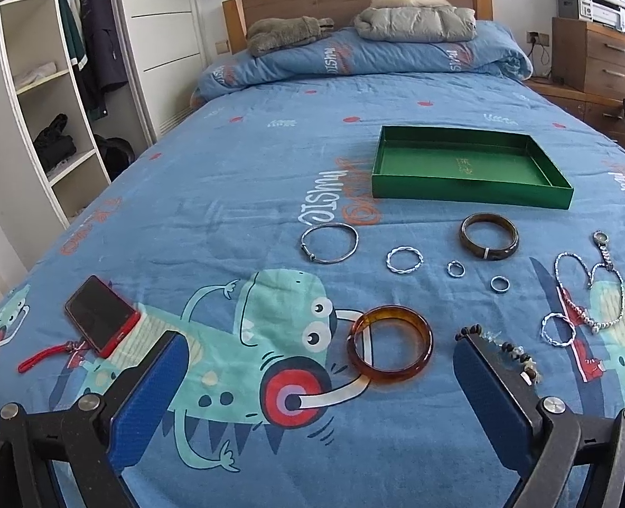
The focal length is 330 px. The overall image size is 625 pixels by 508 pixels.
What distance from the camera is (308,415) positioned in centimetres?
24.1

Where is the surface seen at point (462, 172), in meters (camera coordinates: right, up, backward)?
(0.238, 0.129, -0.468)

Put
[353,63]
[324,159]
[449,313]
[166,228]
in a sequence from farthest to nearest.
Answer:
1. [353,63]
2. [324,159]
3. [166,228]
4. [449,313]

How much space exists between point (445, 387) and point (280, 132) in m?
0.663

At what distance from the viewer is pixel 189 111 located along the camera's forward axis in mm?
1677

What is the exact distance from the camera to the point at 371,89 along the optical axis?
0.996 m

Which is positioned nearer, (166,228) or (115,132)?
(166,228)

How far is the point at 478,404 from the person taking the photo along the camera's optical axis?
85 millimetres

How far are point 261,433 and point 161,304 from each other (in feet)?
0.675

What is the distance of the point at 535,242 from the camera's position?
32.5 centimetres

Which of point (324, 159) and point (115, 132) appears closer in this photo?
point (324, 159)

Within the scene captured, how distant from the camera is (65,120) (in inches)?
39.24

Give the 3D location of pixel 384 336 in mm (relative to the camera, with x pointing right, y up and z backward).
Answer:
(65, -76, -286)

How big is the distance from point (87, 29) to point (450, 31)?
1.603 meters

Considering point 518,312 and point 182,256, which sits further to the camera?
point 182,256

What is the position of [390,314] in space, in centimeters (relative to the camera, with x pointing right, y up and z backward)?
(7.3, -5.7, -29.8)

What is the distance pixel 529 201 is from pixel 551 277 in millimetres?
142

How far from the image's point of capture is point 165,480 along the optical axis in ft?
0.684

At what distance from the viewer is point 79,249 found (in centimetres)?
50.6

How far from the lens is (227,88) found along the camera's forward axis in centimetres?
132.3

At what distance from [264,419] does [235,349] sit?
81 mm

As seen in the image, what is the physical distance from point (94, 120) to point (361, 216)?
5.377 ft

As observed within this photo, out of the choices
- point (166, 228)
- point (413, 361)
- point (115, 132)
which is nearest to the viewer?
point (413, 361)
